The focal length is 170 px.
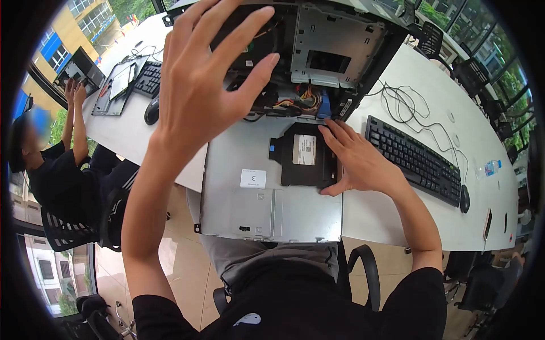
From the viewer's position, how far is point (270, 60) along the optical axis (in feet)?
0.460

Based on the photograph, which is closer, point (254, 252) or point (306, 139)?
point (306, 139)

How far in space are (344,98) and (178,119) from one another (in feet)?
0.963

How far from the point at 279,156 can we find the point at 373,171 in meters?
0.182

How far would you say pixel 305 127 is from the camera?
35.4 centimetres

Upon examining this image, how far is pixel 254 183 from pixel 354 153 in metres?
0.195

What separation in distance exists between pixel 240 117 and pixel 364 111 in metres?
0.382

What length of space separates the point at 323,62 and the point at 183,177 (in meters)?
0.365

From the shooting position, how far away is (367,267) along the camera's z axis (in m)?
0.465

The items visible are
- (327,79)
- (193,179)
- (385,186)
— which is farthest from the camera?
(193,179)

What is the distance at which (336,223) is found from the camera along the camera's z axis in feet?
1.076

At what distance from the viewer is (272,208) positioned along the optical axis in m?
0.323

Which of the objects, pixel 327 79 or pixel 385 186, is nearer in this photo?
pixel 385 186

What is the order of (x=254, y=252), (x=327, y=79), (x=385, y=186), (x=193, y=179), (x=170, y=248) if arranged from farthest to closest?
(x=170, y=248)
(x=254, y=252)
(x=193, y=179)
(x=327, y=79)
(x=385, y=186)

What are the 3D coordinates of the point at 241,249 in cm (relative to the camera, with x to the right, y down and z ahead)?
(-11.3, 26.6, 52.5)

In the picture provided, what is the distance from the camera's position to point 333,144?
0.297 m

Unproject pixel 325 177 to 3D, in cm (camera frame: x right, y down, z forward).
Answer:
(9.8, 1.7, 33.1)

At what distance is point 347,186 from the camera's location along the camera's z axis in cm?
28.9

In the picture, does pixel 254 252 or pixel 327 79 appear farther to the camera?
pixel 254 252

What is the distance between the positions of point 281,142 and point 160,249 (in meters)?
1.272

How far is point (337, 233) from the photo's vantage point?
0.325 metres

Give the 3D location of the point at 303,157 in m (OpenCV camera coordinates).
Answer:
(0.054, -0.023, 0.342)

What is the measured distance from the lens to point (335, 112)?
1.168 ft
